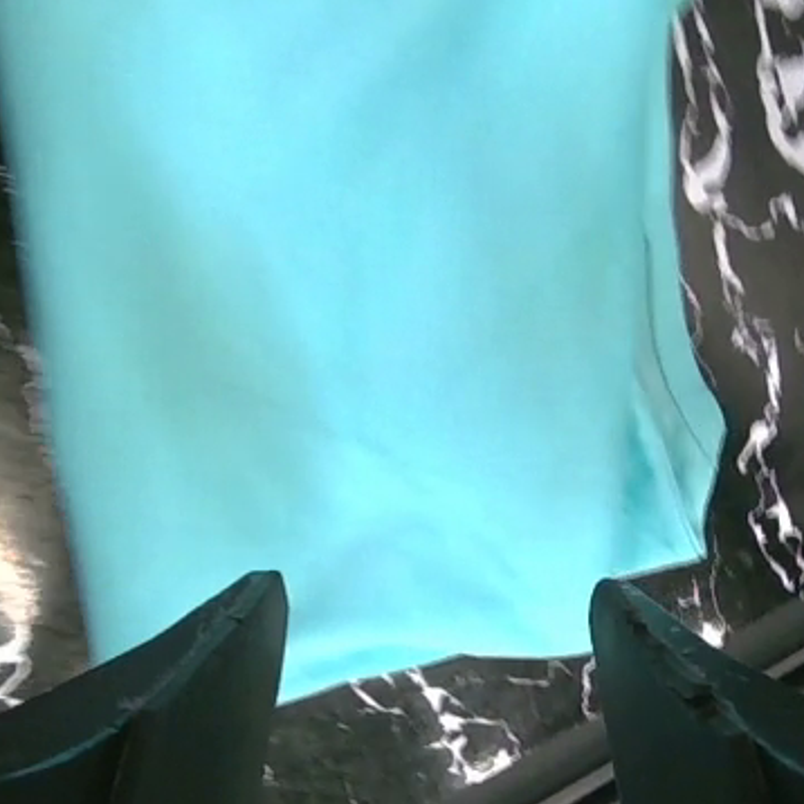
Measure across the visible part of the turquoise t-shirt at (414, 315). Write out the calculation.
True size ≈ 20.7 cm
Endpoints: (35, 321), (682, 312)
Size in pixels = √((682 − 35)² + (321 − 312)²) = 647 px
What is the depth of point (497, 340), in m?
0.278
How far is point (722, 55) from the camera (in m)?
0.300
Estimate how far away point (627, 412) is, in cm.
30.1
